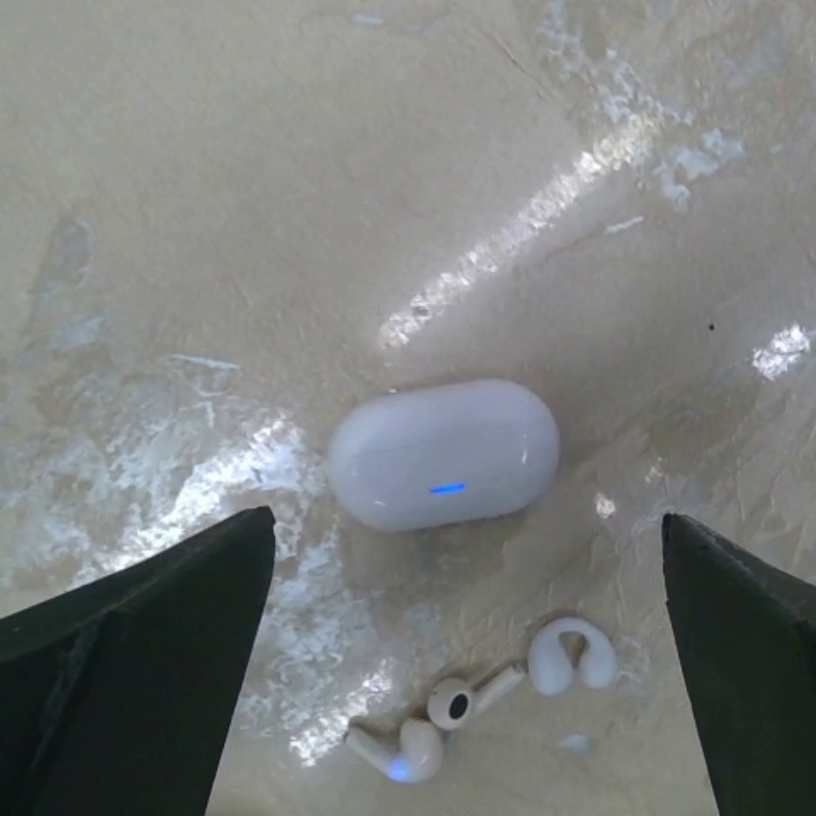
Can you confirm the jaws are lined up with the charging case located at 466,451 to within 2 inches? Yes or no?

Yes.

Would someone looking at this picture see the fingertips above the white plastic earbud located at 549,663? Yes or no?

Yes.

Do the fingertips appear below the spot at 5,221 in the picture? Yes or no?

Yes.

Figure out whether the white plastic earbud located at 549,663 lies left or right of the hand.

Right.

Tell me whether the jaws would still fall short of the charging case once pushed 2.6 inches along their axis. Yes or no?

No.

